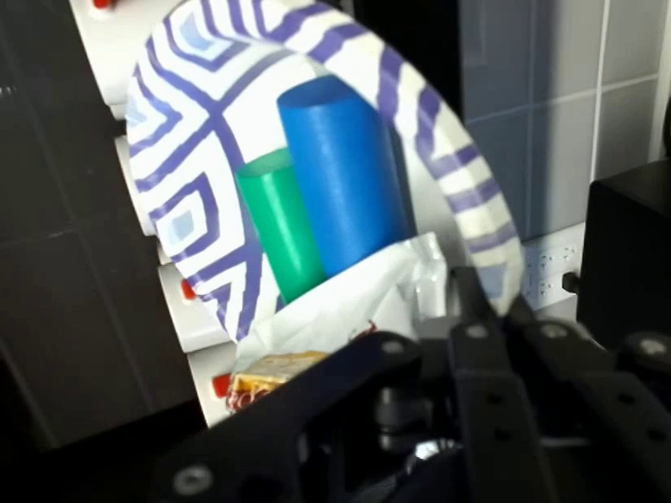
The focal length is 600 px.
Prompt: Find the depth of the round white bowl seen at (193, 159).
1) 21cm
2) 12cm
Response: 1

Prompt: How far is the surface at (167, 485) from me, looking through this camera?
1) 36cm
2) 9cm
3) 75cm
4) 18cm
Response: 2

Prompt: For this image, determine the depth of the surface at (613, 78).
1) 33cm
2) 73cm
Response: 2

